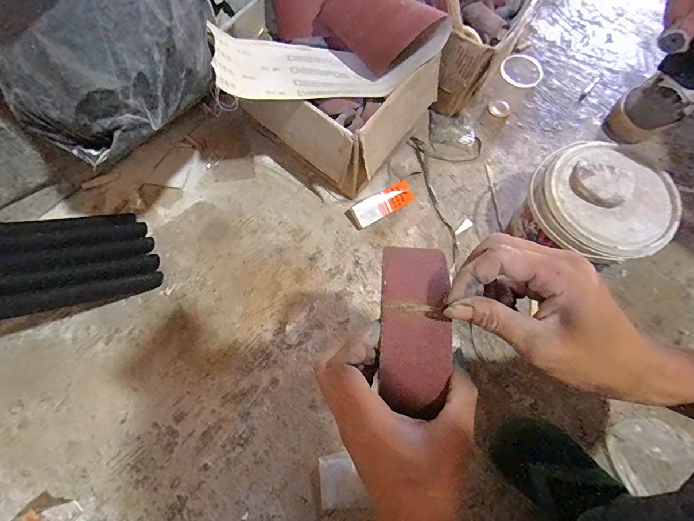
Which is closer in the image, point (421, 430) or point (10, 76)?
point (421, 430)

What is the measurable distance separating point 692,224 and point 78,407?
1039 mm

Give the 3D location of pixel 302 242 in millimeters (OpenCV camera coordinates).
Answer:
(-74, -30, 629)

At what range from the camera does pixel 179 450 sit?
0.514 m

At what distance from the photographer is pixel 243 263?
0.615 meters

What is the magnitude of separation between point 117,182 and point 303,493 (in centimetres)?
58.5

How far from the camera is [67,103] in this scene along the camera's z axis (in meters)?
0.330

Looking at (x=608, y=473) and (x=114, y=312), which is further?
(x=114, y=312)

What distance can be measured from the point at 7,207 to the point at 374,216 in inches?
22.76

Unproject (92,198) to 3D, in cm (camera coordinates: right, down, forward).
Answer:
(-43.5, -10.6, 64.0)

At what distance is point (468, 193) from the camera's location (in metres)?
0.673

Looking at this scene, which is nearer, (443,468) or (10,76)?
(443,468)

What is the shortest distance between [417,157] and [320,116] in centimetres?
24.6

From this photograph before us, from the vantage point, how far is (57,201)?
632mm

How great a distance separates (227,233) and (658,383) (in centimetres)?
57.7

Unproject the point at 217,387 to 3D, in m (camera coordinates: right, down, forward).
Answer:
(-0.191, 0.186, 0.549)

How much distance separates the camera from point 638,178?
0.523m

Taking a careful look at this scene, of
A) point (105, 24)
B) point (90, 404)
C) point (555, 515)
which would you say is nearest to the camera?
point (105, 24)

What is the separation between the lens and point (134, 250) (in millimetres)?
575

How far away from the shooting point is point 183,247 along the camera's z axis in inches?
24.57

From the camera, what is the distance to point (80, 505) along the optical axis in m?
0.485

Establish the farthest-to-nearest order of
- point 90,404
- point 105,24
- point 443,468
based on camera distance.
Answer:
point 90,404 > point 105,24 > point 443,468

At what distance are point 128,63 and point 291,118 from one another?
0.252m
